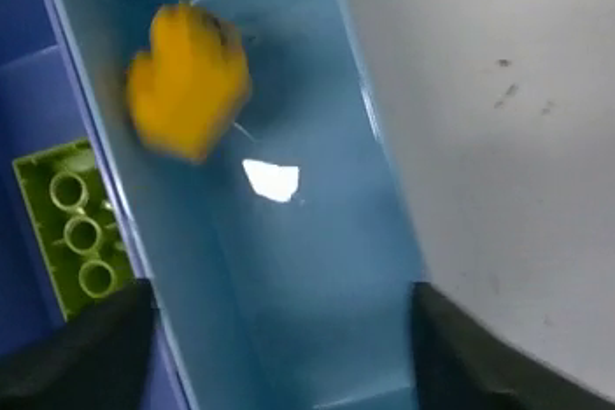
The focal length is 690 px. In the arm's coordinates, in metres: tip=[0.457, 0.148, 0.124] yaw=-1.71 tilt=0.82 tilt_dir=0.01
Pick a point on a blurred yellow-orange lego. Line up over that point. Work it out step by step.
Blurred yellow-orange lego: pixel (186, 83)
Where the gripper would land: (337, 243)
Offset right in the picture: about -0.032 m
Offset up in the picture: about 0.051 m
Picture right, in the arm's axes = (cos(yaw), sin(yaw)) = (cos(-1.71), sin(-1.71)) = (-0.139, -0.990)
Picture up, in the arm's axes = (-sin(yaw), cos(yaw)) = (0.990, -0.139)
Move = offset right * picture right + offset up * picture up = -0.032 * (-0.139, -0.990) + 0.051 * (0.990, -0.139) = (0.055, 0.025) m
Target = tip + move = (0.457, 0.148) + (0.055, 0.025) = (0.512, 0.173) m
Length of the move = sqrt(0.055^2 + 0.025^2) = 0.060 m
Lined up before the move (within 0.02 m)? 0.060 >= 0.02, so no
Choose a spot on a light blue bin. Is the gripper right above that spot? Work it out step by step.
Light blue bin: pixel (291, 303)
Where the gripper would land: (337, 243)
Offset right in the picture: about -0.017 m
Offset up in the picture: about -0.023 m
Picture right, in the arm's axes = (cos(yaw), sin(yaw)) = (cos(-1.71), sin(-1.71)) = (-0.139, -0.990)
Picture up, in the arm's axes = (-sin(yaw), cos(yaw)) = (0.990, -0.139)
Move = offset right * picture right + offset up * picture up = -0.017 * (-0.139, -0.990) + (-0.023) * (0.990, -0.139) = (-0.020, 0.020) m
Target = tip + move = (0.457, 0.148) + (-0.020, 0.020) = (0.437, 0.168) m
Length of the move = sqrt((-0.020)^2 + 0.020^2) = 0.028 m
Lined up (within 0.02 m)? 0.028 >= 0.02, so no
